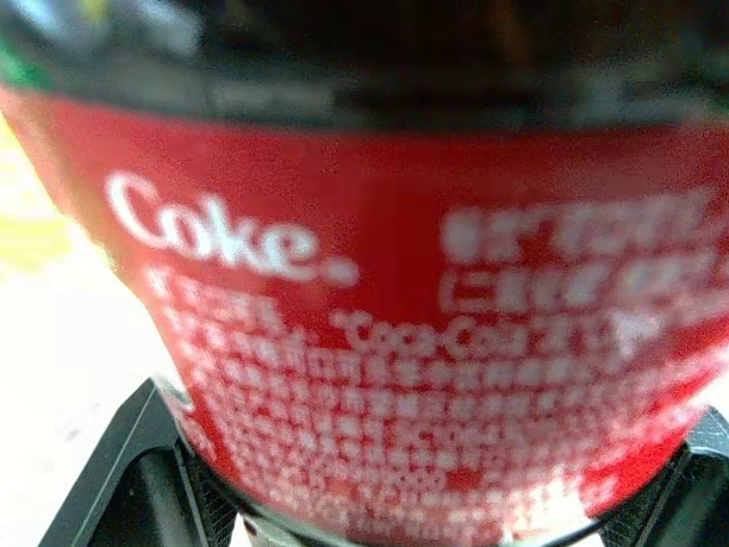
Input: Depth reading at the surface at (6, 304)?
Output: 21.8 cm.
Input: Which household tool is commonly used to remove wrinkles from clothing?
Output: A clothes iron
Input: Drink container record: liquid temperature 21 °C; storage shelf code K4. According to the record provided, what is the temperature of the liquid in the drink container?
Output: 21 °C
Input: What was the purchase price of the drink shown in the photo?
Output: The purchase price cannot be determined from the photo.
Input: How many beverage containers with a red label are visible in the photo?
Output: There is one beverage container with a red label.
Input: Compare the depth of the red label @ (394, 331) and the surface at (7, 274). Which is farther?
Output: The surface at (7, 274).
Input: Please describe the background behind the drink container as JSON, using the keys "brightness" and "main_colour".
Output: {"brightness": "bright", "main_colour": "white"}
